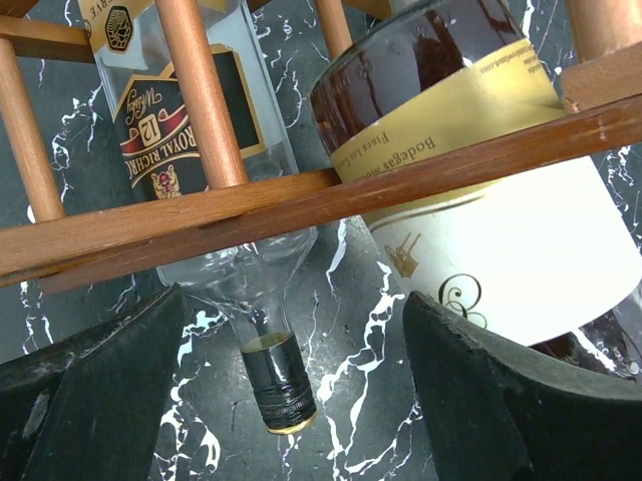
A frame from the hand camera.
Prompt: What's the distance to pixel (309, 161) from the camera position?
Response: roughly 30.1 cm

Prompt: How far away does pixel (443, 64) sit from the point where this was shot?
Response: roughly 12.2 cm

Prompt: how far away is pixel (63, 189) from the camera in this shot
Response: roughly 26.5 cm

Prompt: Verify: pixel (97, 330) has smaller depth from the camera than pixel (577, 238). (yes/no)
Response: yes

Prompt: farther from camera: pixel (394, 450) or pixel (638, 71)?
Response: pixel (394, 450)

